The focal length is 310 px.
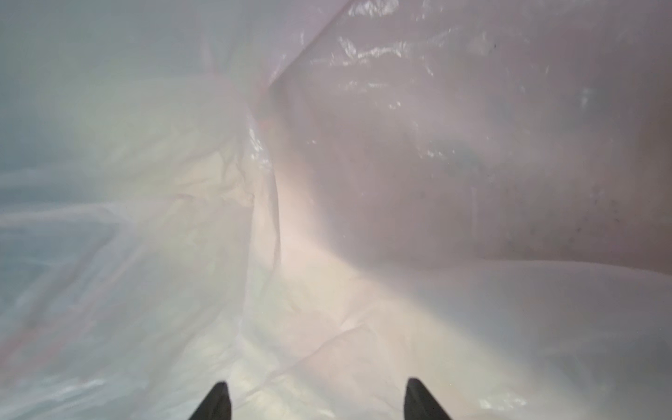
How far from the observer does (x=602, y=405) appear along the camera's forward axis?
181 millimetres

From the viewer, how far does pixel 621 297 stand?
0.584ft

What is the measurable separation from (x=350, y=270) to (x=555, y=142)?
138 millimetres

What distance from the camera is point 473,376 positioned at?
19.6 centimetres

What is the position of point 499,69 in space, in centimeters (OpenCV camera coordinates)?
(9.5, -7.7, 19.6)

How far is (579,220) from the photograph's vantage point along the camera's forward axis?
18.4 centimetres

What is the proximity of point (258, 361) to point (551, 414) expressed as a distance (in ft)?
0.607

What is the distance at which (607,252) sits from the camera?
0.591 feet

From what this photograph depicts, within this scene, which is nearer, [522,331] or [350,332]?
[522,331]

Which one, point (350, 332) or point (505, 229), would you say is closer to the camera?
point (505, 229)

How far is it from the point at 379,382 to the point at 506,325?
3.33 inches

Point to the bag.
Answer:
(488, 142)

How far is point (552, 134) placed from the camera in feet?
0.618

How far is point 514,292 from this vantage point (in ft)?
0.626

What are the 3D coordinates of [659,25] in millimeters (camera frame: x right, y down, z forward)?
(164, -88, 177)

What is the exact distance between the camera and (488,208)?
19.5 centimetres

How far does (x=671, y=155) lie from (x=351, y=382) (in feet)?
0.697
